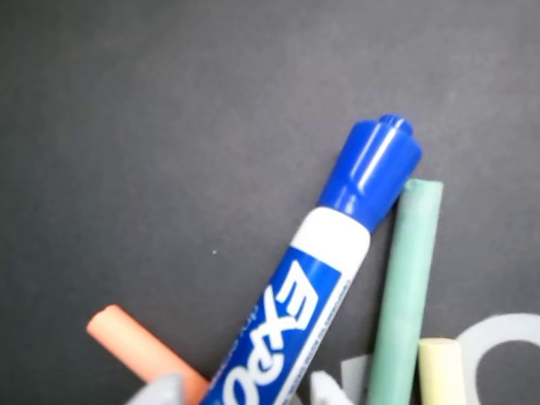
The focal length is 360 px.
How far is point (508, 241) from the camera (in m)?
0.090
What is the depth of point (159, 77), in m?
0.106
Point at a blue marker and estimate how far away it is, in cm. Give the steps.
Position in the image: (316, 299)
Edges: (270, 279), (334, 315)
Span in the image = sqrt((334 - 270)^2 + (315 - 279)^2) = 73 px
True span ≈ 1.6 cm
Distance from the camera = focal length * true span / span in the image = 360 * 1.6 / 73 = 7.9 cm
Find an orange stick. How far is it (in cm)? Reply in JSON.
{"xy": [137, 345], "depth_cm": 9.4}
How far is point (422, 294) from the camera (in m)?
0.084
